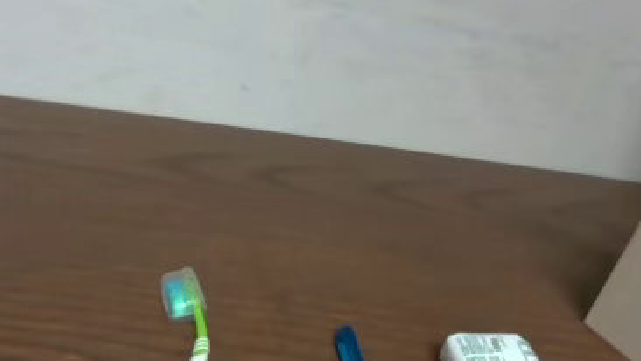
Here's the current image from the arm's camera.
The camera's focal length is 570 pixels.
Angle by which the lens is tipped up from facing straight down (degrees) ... 63°
